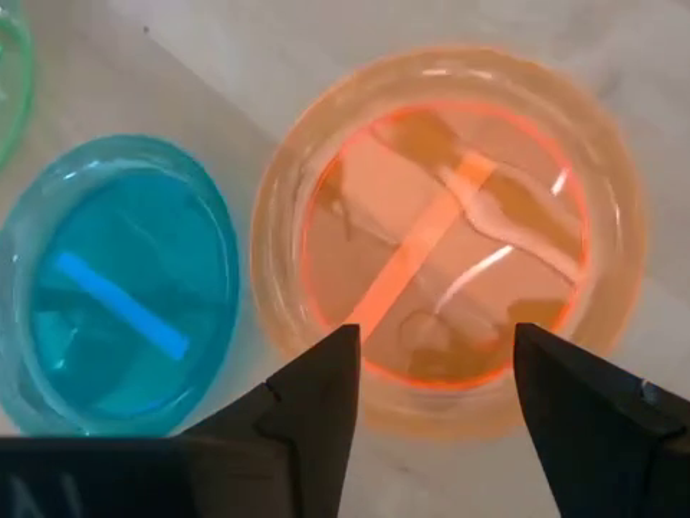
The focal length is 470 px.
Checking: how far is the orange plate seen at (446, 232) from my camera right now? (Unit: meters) around 0.191 m
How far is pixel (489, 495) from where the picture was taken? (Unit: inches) around 6.7 in
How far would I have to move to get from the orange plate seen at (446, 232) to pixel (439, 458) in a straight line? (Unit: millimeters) around 90 mm
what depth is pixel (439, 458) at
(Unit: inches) around 7.0 in
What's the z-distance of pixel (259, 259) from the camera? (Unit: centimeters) around 22.3 cm
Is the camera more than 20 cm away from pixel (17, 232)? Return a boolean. true
